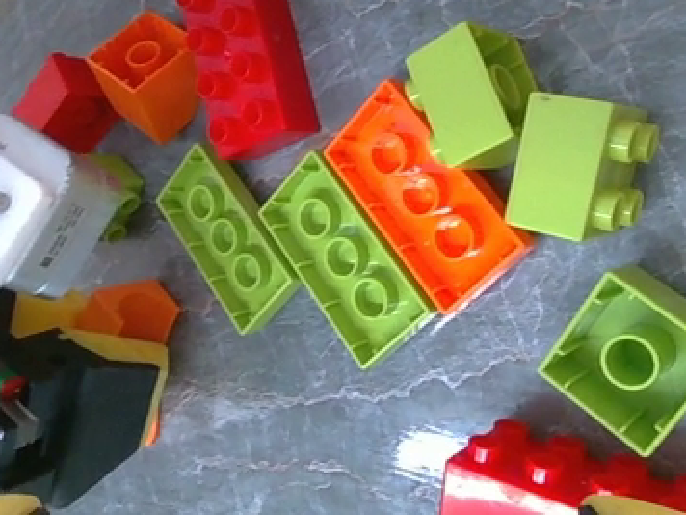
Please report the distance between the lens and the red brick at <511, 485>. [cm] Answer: 18.9 cm
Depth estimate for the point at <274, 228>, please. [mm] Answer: 249 mm
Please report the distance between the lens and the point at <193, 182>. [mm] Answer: 276 mm
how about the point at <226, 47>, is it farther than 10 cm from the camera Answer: Yes
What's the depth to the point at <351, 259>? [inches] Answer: 9.5 in
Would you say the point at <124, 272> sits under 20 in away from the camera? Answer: Yes
